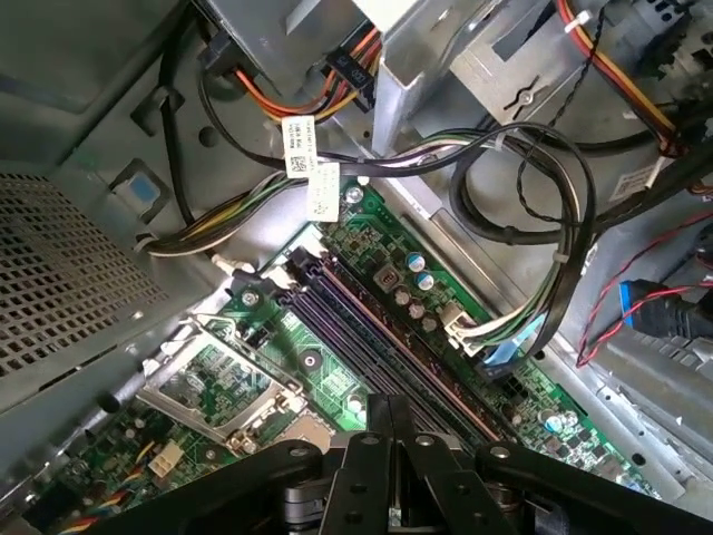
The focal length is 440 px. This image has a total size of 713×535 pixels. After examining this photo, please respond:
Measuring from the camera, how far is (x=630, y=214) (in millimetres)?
167

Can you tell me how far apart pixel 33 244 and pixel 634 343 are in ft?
0.815

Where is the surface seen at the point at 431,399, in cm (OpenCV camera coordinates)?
(3.8, 6.4, 22.2)

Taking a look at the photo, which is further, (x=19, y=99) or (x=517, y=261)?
(x=517, y=261)

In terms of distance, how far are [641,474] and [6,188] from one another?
12.50 inches

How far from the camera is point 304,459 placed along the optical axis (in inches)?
4.11

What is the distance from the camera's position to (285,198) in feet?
0.713

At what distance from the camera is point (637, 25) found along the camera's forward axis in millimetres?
203

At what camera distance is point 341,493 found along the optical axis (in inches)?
3.34

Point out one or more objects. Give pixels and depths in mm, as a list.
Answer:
- ram [442,383]: 203 mm

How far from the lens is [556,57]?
0.516ft

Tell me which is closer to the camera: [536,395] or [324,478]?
[324,478]

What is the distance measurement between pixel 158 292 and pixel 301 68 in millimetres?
112

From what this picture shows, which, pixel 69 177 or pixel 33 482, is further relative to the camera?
pixel 33 482

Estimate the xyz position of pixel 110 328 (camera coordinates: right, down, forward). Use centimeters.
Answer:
(-8.0, 1.8, 14.2)

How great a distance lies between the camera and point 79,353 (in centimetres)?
12.3

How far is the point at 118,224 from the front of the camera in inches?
7.88

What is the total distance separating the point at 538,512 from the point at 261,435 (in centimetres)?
16.3
